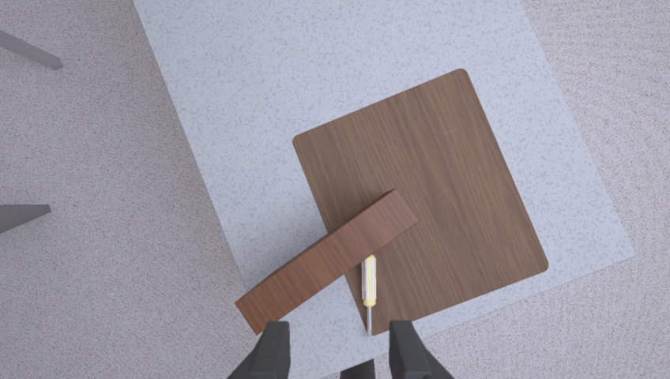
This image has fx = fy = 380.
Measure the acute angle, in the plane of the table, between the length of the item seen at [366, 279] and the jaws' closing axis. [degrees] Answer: 90
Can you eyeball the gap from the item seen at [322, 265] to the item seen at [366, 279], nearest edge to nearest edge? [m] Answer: 0.014
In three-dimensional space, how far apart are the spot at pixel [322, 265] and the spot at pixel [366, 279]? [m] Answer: 0.160
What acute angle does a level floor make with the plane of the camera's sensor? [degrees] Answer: 4
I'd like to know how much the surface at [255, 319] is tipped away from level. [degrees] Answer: 0
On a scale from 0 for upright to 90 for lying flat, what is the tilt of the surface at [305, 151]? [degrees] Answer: 90
